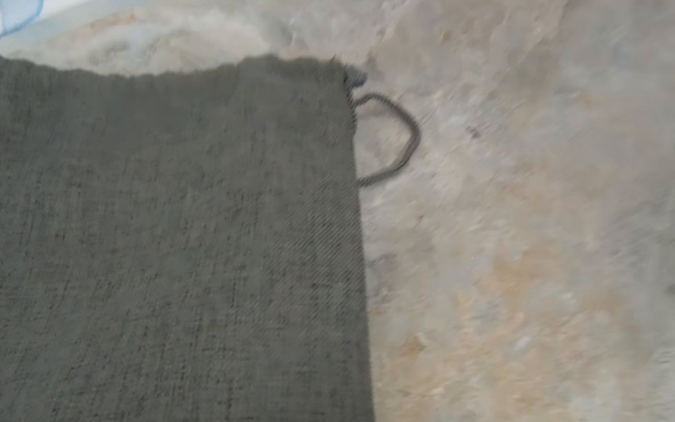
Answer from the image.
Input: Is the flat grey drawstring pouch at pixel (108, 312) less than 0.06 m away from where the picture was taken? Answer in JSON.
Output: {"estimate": false}
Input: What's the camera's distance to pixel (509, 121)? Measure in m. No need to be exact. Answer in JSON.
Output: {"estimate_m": 0.23}
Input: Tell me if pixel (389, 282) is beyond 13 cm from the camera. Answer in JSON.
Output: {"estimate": true}
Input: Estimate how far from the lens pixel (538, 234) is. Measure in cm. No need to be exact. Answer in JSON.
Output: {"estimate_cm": 20}
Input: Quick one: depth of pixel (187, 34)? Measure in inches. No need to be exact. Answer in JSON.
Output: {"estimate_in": 9}
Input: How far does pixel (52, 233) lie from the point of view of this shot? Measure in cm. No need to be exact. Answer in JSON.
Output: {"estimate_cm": 16}
